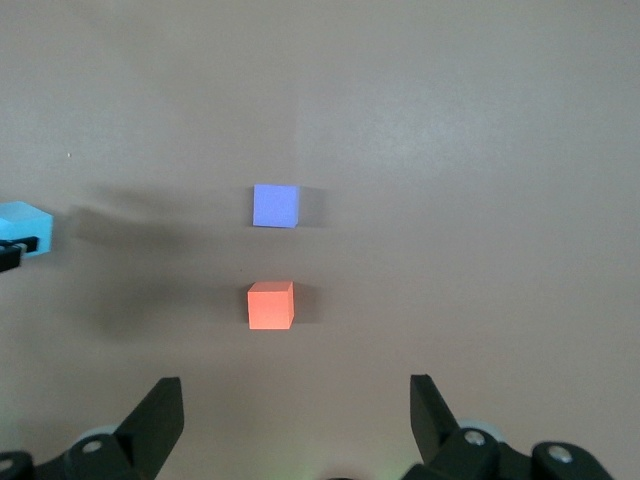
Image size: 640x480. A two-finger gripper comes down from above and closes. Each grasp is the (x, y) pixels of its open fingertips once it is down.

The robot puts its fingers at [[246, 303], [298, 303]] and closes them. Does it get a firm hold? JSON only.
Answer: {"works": true}

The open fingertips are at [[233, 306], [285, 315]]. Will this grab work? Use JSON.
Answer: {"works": false, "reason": "finger_hits_object"}

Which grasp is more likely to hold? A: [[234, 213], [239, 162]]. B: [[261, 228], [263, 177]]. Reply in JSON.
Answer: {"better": "B", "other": "misses"}

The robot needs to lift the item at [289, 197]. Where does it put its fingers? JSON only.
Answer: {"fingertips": [[252, 202], [306, 206]]}

